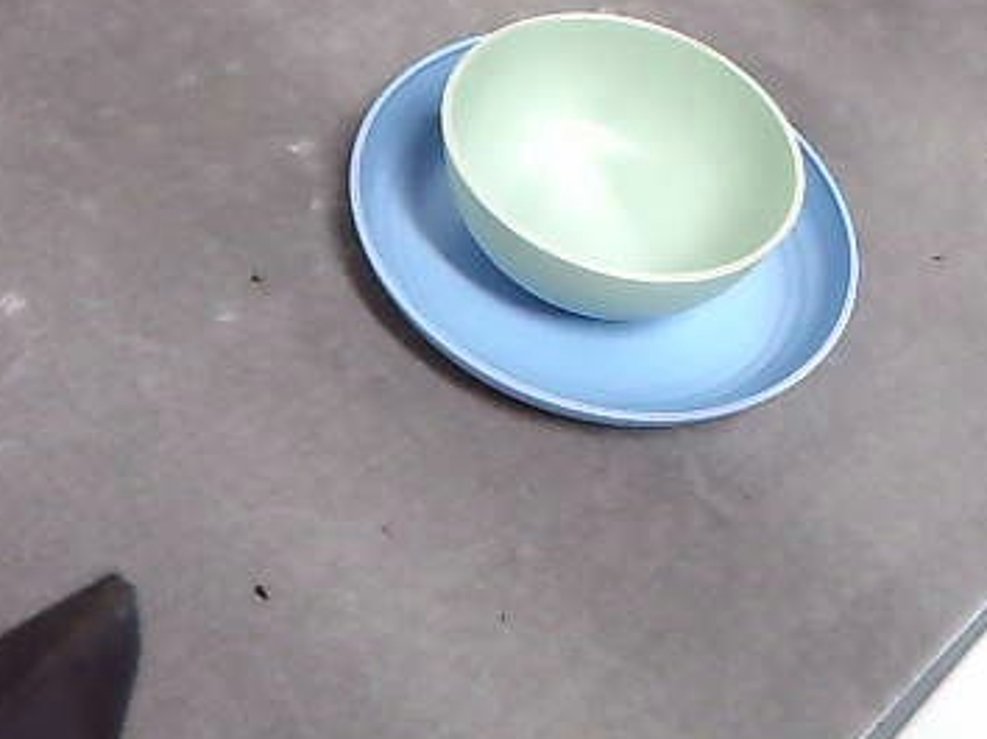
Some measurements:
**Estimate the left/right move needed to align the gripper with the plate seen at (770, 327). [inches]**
2.8 right

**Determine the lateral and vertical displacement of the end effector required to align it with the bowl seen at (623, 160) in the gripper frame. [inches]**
0.6 right, 2.2 down

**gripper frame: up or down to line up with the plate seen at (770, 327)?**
down

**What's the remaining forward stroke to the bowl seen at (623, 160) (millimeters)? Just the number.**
400

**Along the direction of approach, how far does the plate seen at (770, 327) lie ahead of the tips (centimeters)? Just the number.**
34.5

